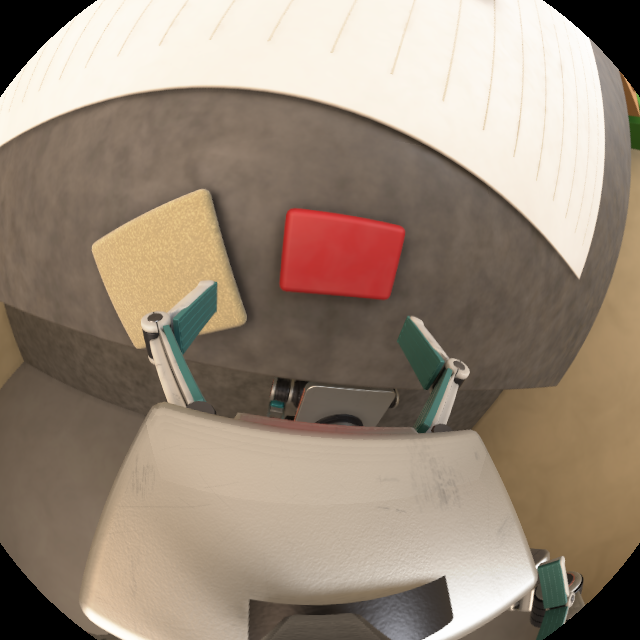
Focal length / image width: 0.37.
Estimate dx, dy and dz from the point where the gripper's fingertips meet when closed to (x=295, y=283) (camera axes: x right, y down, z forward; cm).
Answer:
(-2.0, -3.3, 7.2)

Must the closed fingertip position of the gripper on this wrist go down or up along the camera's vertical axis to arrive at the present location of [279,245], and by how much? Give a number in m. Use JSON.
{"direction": "up", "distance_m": 0.074}

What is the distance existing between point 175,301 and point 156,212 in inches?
4.01

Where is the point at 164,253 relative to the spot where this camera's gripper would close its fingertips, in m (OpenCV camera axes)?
(-0.159, -0.065, 0.032)

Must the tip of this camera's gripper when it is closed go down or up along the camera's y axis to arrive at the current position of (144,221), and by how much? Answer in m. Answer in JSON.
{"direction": "up", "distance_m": 0.098}

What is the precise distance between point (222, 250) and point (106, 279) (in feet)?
0.542

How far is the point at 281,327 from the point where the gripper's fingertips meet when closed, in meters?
0.124

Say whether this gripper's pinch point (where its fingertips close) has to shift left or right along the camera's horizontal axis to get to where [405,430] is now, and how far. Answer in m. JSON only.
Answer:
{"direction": "right", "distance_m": 0.031}

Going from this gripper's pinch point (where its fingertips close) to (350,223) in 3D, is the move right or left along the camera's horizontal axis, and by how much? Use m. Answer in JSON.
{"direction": "right", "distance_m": 0.036}

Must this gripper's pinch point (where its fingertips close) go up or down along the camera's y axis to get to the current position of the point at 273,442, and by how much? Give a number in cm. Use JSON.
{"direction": "down", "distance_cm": 3.2}

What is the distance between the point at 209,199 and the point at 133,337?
0.206m

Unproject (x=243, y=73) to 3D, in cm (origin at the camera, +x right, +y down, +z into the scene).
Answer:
(-7.7, -24.7, 13.2)

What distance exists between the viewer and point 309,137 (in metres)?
0.186

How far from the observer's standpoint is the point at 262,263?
9.70 inches

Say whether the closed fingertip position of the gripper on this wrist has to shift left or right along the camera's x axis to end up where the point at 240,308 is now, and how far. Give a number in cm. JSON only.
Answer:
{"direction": "left", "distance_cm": 8.3}

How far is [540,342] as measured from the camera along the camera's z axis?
15.67 inches

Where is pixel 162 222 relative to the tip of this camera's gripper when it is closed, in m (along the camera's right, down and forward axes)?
(-0.156, -0.094, 0.016)

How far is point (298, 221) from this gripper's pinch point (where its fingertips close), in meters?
0.100

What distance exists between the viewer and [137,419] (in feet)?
4.388

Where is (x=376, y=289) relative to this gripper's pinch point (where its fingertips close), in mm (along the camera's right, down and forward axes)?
(69, -29, 86)
